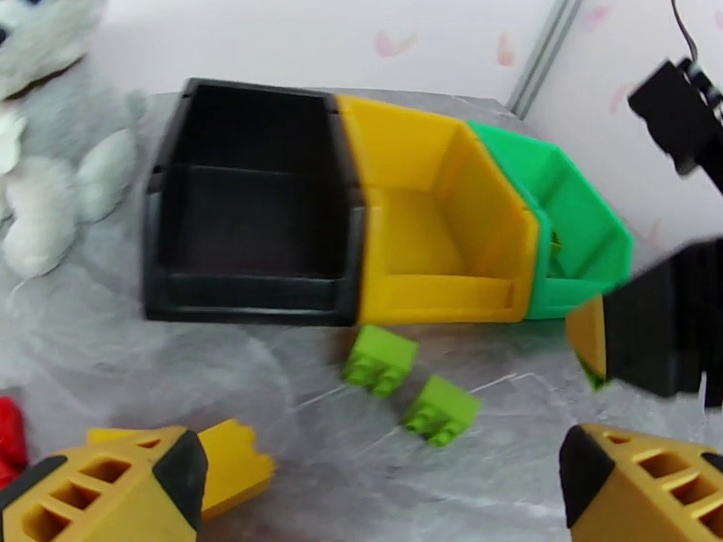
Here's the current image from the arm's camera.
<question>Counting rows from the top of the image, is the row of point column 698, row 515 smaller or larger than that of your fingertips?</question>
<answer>larger</answer>
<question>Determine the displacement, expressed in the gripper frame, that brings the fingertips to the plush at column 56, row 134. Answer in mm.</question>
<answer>190mm left, 62mm up, 127mm forward</answer>
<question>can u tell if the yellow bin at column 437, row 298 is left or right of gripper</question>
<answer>right</answer>
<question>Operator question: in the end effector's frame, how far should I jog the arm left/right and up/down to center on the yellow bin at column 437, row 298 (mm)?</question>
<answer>30mm right, 58mm down</answer>
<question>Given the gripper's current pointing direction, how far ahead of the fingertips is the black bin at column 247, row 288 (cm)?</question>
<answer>12cm</answer>
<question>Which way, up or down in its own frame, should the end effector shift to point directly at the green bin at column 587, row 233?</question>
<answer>down</answer>
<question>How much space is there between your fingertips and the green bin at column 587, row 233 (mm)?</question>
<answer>331mm</answer>
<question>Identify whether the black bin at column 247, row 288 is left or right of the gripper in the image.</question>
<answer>left</answer>
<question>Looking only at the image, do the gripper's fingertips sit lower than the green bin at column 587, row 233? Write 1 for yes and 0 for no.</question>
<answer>1</answer>
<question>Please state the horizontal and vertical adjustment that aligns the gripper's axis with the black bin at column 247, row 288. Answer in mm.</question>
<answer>73mm left, 31mm down</answer>
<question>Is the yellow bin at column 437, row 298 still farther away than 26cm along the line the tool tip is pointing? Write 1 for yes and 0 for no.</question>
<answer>0</answer>
